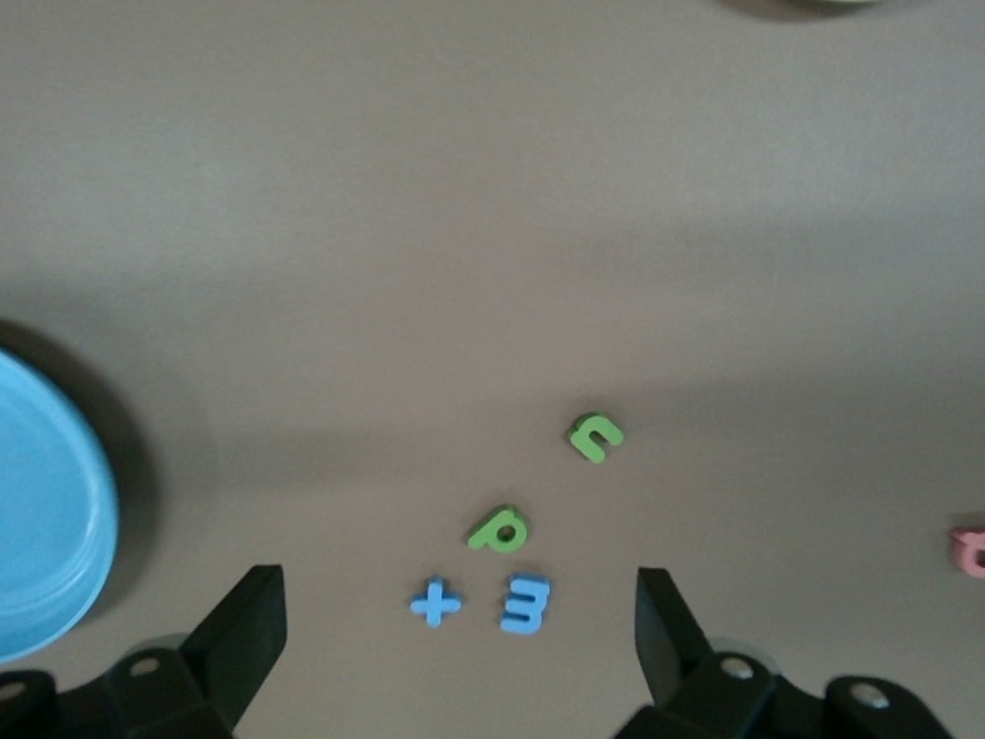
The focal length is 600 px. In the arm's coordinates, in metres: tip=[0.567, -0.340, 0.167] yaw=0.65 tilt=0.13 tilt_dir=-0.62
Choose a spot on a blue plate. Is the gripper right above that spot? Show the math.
Blue plate: at (59, 514)
Where the gripper would land: (466, 420)
Error right in the image: about -0.231 m
Error up in the image: about -0.048 m
Image right, in the arm's axes = (cos(yaw), sin(yaw)) = (cos(0.65), sin(0.65)) = (0.796, 0.605)
Image up, in the arm's axes = (-sin(yaw), cos(yaw)) = (-0.605, 0.796)
Move = error right * image right + error up * image up = -0.231 * (0.796, 0.605) + (-0.048) * (-0.605, 0.796) = (-0.155, -0.178) m
Goal = tip + move = (0.567, -0.340) + (-0.155, -0.178) = (0.412, -0.518) m
Distance to move = sqrt((-0.155)^2 + (-0.178)^2) = 0.236 m
Lined up (within 0.02 m)? 0.236 >= 0.02, so no
